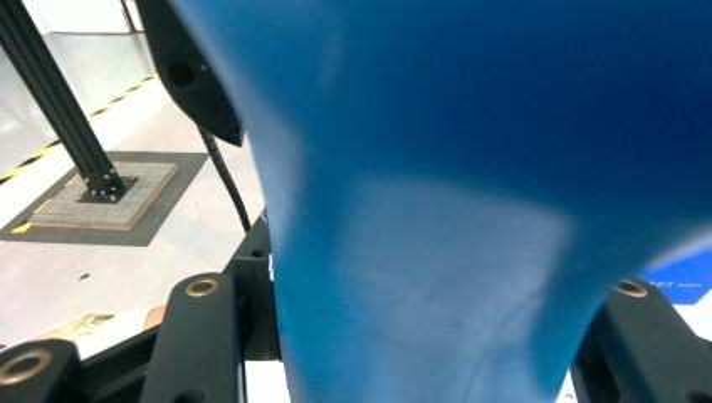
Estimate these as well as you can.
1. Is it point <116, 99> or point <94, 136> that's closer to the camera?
Point <94, 136>
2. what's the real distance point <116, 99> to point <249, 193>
982 mm
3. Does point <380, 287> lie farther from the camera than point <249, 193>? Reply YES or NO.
NO
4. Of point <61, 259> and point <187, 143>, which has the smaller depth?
Point <61, 259>
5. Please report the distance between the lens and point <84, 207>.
1090 mm
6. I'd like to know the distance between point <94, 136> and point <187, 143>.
348 mm
